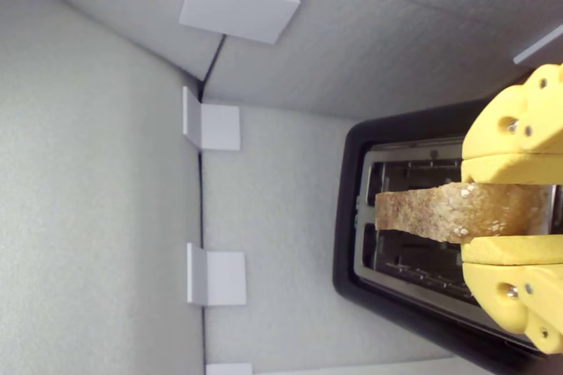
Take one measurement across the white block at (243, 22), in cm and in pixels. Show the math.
Real size ≈ 12.0 cm
Edges: (179, 22), (288, 22)
Apparent size = 288 − 179 = 109 px
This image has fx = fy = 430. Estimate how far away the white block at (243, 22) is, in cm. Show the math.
Depth = focal length × real size ÷ apparent size = 430 × 12.0 ÷ 109 = 47.3 cm
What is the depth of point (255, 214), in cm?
59.2
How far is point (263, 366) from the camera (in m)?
0.546
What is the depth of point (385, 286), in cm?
47.3
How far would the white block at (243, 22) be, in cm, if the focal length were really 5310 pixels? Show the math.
Depth = focal length × real size ÷ apparent size = 5310 × 12.0 ÷ 109 = 584.6 cm
